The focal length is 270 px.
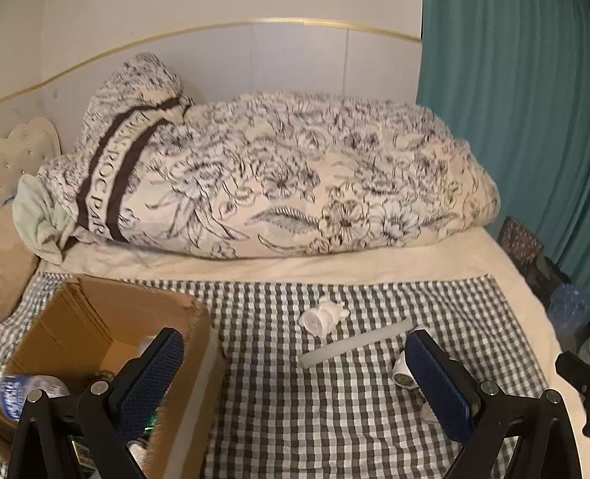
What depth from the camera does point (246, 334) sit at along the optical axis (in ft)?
1.285

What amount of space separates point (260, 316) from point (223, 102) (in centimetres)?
67.9

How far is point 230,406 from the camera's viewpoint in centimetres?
29.5

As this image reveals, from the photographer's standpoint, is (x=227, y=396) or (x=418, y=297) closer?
(x=227, y=396)

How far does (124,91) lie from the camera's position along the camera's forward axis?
2.000 feet

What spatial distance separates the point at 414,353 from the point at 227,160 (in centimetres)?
49.7

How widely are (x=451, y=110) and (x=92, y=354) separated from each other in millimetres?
1553

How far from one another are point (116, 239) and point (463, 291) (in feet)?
2.350

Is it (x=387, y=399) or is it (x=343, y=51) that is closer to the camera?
(x=387, y=399)

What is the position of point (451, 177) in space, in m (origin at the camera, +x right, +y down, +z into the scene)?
(0.398, -0.163, 0.591)

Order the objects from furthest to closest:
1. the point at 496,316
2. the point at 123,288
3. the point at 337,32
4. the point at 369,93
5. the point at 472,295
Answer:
the point at 369,93
the point at 337,32
the point at 472,295
the point at 496,316
the point at 123,288

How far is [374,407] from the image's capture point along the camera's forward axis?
0.296 meters

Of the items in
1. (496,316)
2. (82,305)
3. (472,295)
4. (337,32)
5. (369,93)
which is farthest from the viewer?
(369,93)

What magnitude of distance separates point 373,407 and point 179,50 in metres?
1.383

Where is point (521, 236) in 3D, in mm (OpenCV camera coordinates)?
(1569, -51, 1376)

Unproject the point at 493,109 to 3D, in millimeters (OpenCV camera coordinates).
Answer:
(1037, -706, 1001)

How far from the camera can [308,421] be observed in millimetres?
282

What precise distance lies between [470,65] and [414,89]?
37.7cm

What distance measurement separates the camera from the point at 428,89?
100.5 cm

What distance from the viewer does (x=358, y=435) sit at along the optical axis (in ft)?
0.866

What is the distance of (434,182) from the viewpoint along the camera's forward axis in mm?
576

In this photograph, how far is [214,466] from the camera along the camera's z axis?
22.1 centimetres

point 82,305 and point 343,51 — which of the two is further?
point 343,51
